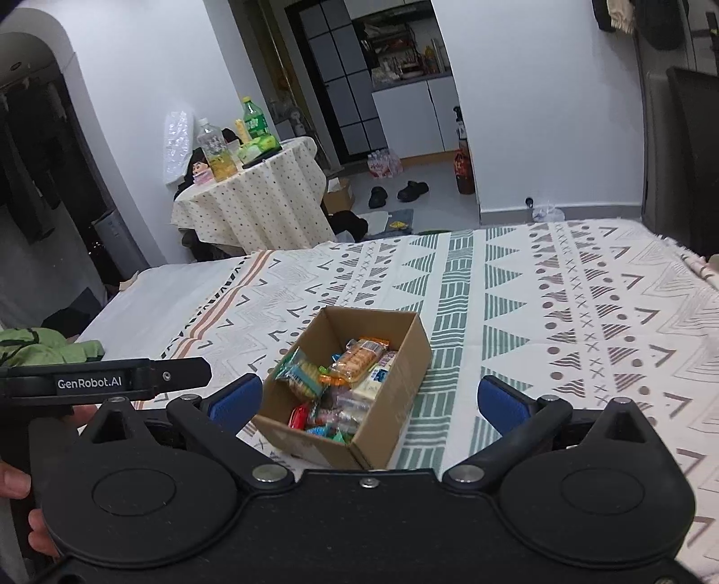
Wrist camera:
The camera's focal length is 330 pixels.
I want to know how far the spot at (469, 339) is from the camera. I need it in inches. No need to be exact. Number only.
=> 19
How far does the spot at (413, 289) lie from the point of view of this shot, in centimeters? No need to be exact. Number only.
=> 64
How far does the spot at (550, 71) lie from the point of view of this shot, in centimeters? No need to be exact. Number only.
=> 106
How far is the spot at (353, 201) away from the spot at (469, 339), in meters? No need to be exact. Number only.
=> 2.10
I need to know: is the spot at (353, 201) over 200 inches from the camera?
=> no
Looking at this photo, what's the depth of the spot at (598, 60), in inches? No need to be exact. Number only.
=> 37
